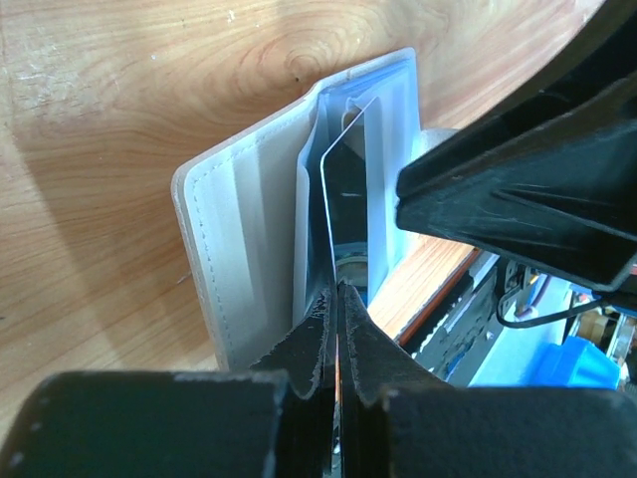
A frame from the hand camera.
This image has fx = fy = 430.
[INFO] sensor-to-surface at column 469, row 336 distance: 36.7 cm
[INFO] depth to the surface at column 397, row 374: 7.6 cm
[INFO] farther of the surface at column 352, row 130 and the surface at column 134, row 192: The surface at column 352, row 130
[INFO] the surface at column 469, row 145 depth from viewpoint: 15.6 cm
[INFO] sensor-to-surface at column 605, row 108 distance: 11.6 cm
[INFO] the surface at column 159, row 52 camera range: 11.5 cm
